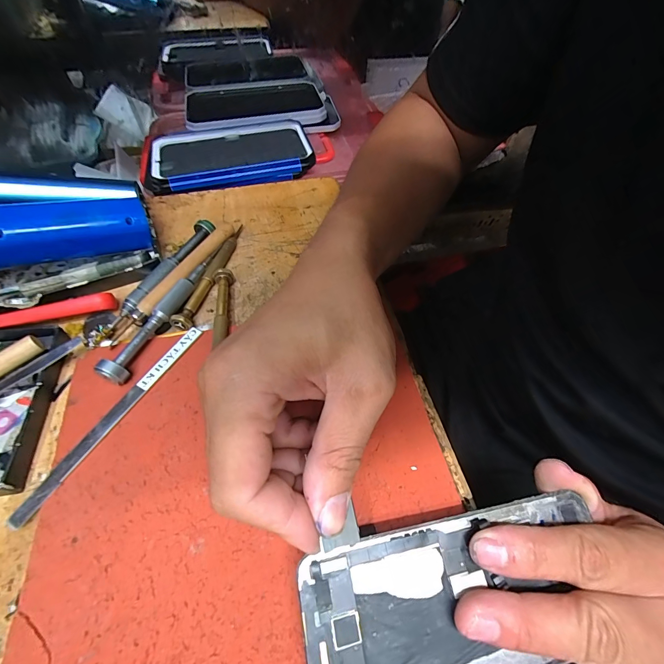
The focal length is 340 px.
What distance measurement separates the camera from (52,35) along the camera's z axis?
50.6cm

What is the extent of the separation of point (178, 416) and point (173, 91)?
0.523 m

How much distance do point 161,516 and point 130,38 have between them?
0.713 metres

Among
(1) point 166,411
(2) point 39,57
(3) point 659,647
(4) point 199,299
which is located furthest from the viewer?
(2) point 39,57

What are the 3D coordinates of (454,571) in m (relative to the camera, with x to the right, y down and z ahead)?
(0.053, 0.103, 0.144)

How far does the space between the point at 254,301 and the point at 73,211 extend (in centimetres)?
13.5

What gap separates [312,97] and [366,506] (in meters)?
0.522

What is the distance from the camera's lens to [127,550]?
0.156 meters

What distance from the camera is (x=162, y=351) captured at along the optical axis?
217 millimetres

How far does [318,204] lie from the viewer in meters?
0.314

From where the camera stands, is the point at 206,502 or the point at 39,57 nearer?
the point at 206,502

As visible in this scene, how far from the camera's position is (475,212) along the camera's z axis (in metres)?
0.489

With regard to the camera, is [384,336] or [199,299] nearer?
[384,336]

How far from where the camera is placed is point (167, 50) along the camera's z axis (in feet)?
1.693

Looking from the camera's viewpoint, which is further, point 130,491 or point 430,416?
point 430,416

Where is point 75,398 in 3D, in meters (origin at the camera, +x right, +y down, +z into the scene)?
(-0.149, 0.039, 0.195)

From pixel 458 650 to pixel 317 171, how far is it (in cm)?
41.3

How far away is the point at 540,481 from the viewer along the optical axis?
166mm

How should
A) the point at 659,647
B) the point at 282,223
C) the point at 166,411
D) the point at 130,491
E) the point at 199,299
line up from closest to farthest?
the point at 659,647, the point at 130,491, the point at 166,411, the point at 199,299, the point at 282,223

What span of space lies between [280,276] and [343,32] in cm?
37.8

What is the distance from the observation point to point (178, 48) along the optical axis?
0.530m

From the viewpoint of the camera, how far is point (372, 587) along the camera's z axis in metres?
0.139

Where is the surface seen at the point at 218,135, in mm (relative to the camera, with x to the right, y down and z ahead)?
(-134, -233, 398)
